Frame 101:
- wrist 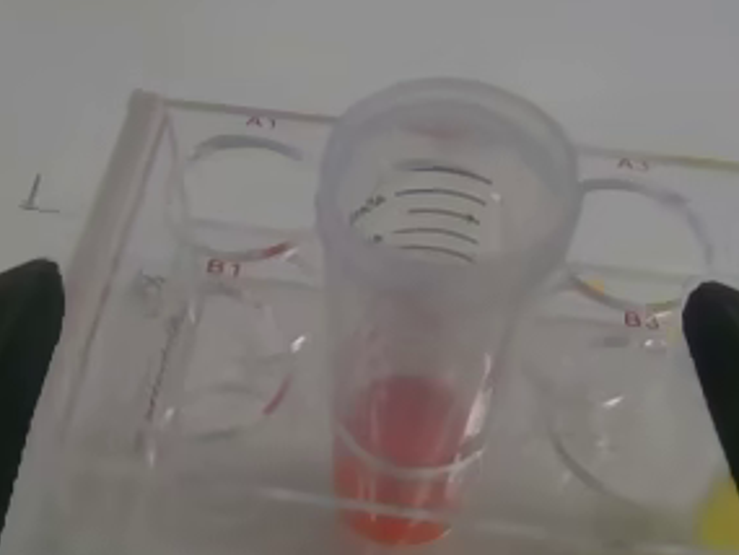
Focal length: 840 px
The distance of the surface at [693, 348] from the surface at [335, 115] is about 17.3 cm.
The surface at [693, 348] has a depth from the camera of 11.6 cm.
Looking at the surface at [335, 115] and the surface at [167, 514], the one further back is the surface at [335, 115].
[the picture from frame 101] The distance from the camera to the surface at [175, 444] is 19.9 cm.
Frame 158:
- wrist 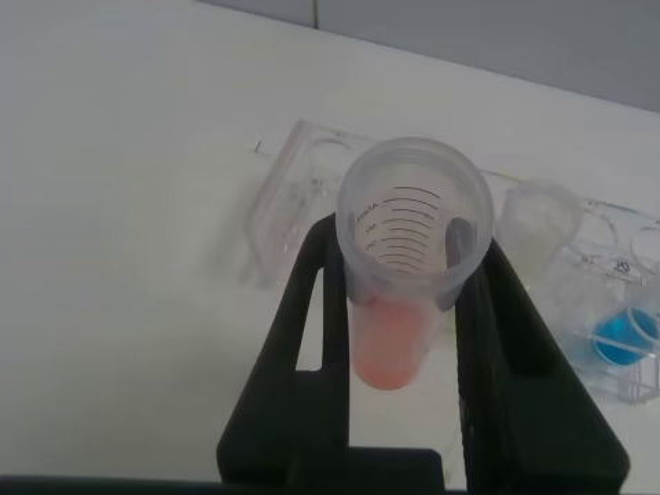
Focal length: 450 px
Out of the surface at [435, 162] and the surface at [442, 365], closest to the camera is the surface at [435, 162].
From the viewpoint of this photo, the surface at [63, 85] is 38.8 cm away.
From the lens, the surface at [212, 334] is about 27.7 cm away.
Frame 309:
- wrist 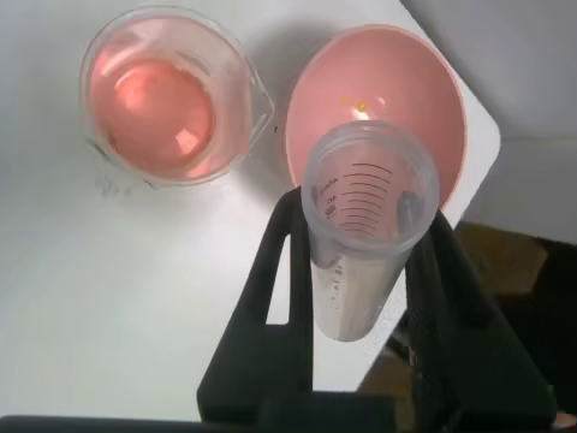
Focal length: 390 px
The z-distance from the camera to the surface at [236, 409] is 6.5 cm.
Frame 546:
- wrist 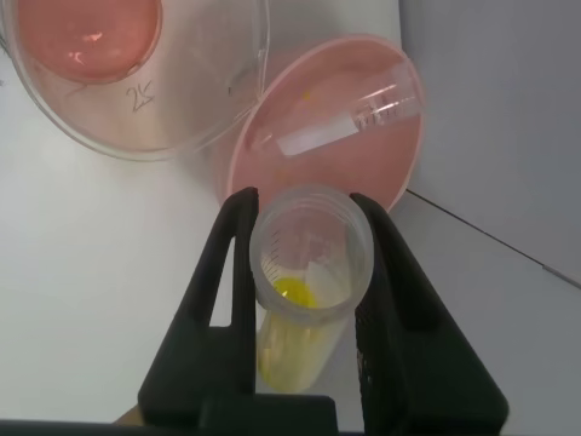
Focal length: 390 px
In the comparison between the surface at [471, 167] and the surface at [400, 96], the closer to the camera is the surface at [400, 96].
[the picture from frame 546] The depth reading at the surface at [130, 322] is 29.8 cm.
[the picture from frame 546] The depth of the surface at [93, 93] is 20.8 cm.
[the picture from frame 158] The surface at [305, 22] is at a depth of 41.1 cm.
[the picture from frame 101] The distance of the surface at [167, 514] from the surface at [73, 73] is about 15.5 cm.
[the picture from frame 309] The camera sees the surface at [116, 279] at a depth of 28.5 cm.
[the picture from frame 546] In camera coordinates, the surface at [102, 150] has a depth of 22.4 cm.
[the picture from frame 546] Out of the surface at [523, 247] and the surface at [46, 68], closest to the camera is the surface at [46, 68].
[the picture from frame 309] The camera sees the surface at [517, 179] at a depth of 48.8 cm.
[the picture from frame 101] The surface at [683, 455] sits 20.3 cm from the camera.
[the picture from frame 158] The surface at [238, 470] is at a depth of 6.5 cm.
